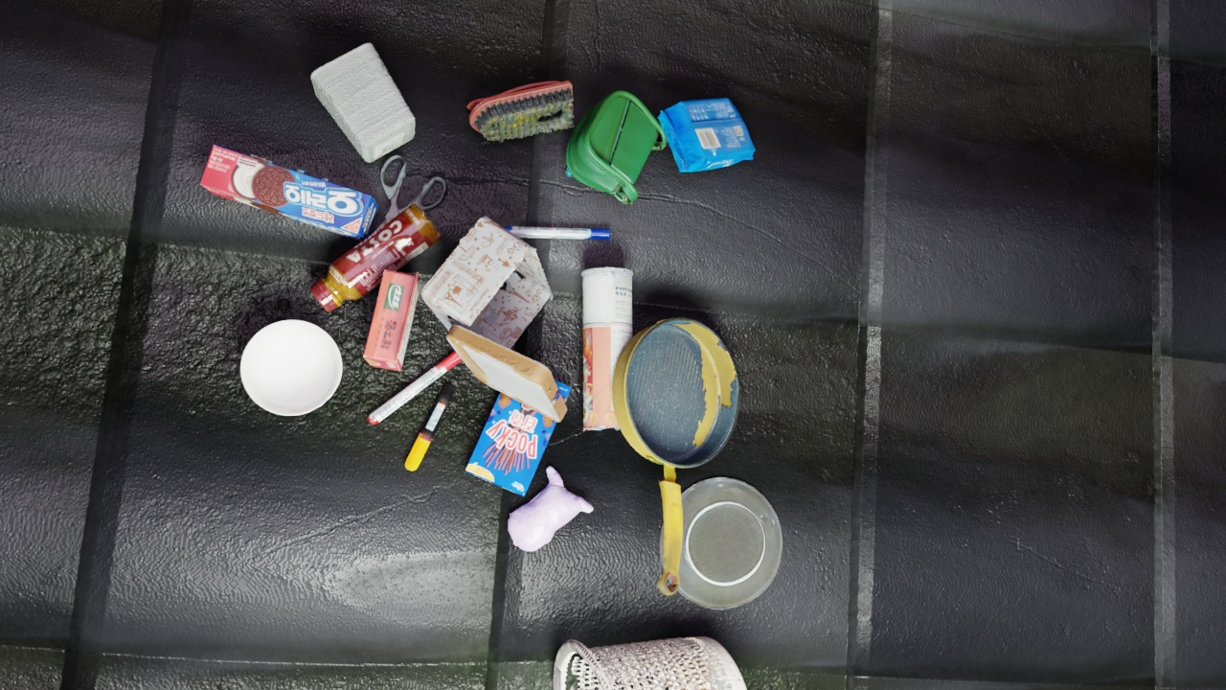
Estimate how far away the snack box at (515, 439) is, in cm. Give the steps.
Endpoints: (528, 407), (494, 485)
Actual size ≈ 11.2 cm
Size in the image = sqrt((528 - 494)^2 + (485 - 407)^2) = 85 px
Focal length ≈ 880 px
Depth = focal length * actual size / size in the image = 880 * 11.2 / 85 = 116.0 cm
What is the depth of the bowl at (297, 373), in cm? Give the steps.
Endpoints: (239, 368), (343, 368)
Actual size ≈ 13.0 cm
Size in the image = 343 - 239 = 104 px
Depth = focal length * actual size / size in the image = 880 * 13.0 / 104 = 110.0 cm
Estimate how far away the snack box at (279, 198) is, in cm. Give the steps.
Endpoints: (204, 167), (373, 220)
Actual size ≈ 22.8 cm
Size in the image = sqrt((373 - 204)^2 + (220 - 167)^2) = 177 px
Depth = focal length * actual size / size in the image = 880 * 22.8 / 177 = 113.4 cm
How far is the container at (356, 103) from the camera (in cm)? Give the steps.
Endpoints: (337, 57), (392, 151)
Actual size ≈ 14.3 cm
Size in the image = sqrt((392 - 337)^2 + (151 - 57)^2) = 109 px
Depth = focal length * actual size / size in the image = 880 * 14.3 / 109 = 115.4 cm
